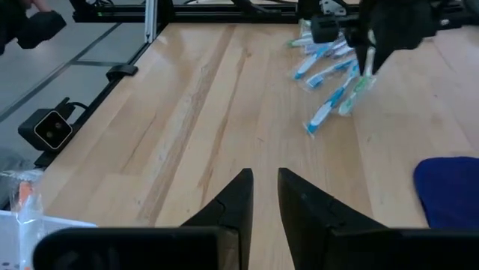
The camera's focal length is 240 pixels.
sideways alignment to the white basket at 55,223: 15.3 cm to the left
gripper advance to level with the white basket: 5.2 cm
required lateral move for the toothbrush at 315,81: right
